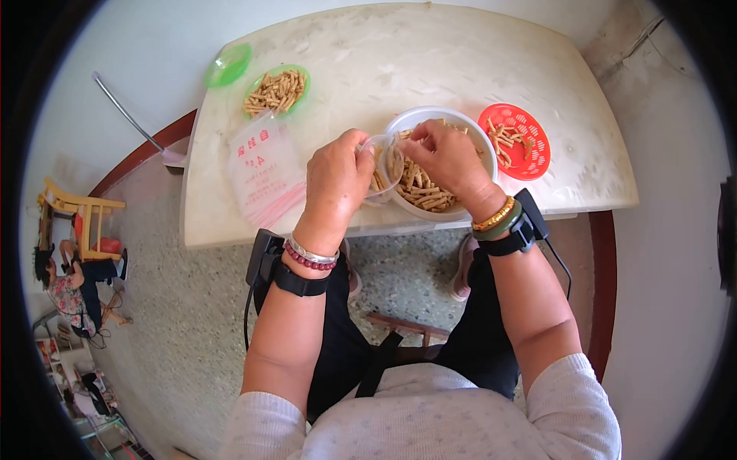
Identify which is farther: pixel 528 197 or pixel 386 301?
pixel 386 301

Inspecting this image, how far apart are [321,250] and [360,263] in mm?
601

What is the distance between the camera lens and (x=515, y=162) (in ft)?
1.319

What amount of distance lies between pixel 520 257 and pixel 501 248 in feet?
0.089

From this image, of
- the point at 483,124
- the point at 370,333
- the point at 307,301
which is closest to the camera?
the point at 307,301

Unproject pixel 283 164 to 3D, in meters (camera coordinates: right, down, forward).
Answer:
(-0.176, -0.135, 0.405)

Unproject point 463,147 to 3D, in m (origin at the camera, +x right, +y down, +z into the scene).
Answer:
(0.098, -0.102, 0.245)

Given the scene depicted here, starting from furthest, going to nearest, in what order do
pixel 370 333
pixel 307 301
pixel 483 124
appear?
pixel 370 333
pixel 483 124
pixel 307 301

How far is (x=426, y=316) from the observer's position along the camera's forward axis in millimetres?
814

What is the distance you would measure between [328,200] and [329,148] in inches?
2.26

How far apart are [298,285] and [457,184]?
0.669 feet

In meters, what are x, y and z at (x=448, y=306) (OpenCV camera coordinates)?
(0.257, 0.254, 0.807)

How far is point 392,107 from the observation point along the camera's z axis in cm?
43.0

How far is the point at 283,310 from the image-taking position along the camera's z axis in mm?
247

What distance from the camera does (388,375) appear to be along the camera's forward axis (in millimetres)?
342

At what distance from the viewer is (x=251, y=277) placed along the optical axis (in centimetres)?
26.1

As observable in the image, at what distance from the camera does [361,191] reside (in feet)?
0.799

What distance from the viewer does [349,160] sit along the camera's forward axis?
0.234m

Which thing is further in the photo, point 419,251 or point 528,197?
point 419,251

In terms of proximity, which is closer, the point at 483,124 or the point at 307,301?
the point at 307,301

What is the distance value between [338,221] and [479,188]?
6.15 inches

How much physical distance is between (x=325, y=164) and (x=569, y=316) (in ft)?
1.148

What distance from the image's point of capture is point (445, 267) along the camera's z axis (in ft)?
2.749
